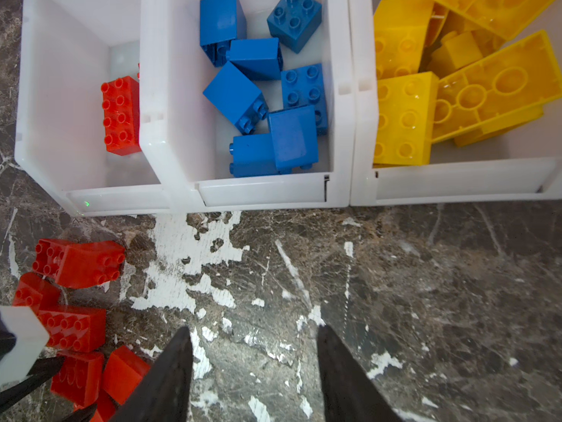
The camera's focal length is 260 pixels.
**pointing at the long red lego at (120, 105): required horizontal and vertical move**
12.4 centimeters to the left, 5.1 centimeters up

**Is the long red lego at (120, 105) beyond where the jaws end up after a 10 centimeters advance along their pointing direction? (yes/no)**
Yes

